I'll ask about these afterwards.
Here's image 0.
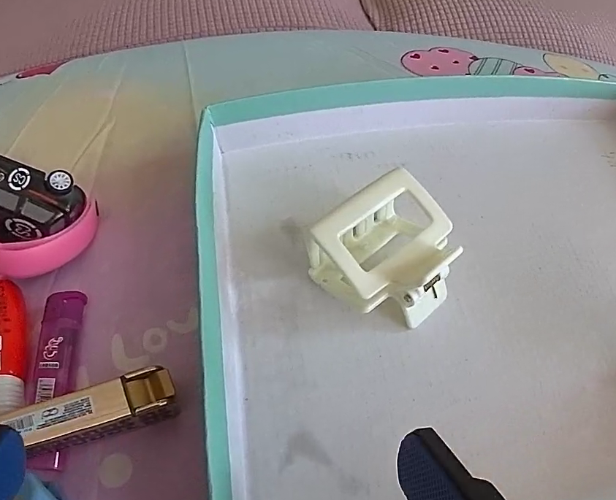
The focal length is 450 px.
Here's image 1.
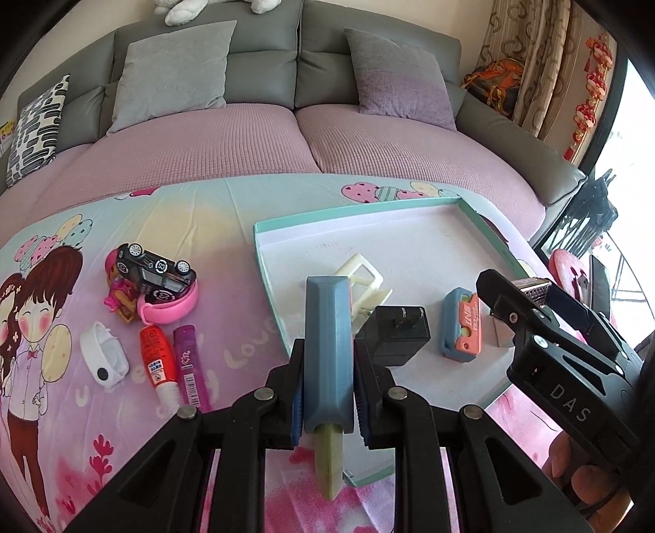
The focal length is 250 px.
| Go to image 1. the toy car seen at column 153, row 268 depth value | 16 centimeters. |
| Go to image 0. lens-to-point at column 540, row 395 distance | 15 centimeters. |
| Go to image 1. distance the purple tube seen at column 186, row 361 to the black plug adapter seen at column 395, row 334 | 15 centimeters. |
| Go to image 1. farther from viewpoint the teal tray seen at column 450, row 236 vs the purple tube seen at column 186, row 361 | The teal tray. |
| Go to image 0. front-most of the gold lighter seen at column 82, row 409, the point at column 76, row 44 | The gold lighter seen at column 82, row 409. |
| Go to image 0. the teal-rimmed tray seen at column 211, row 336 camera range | 14 centimeters. |
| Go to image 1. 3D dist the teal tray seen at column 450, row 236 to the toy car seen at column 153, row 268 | 33 centimeters. |
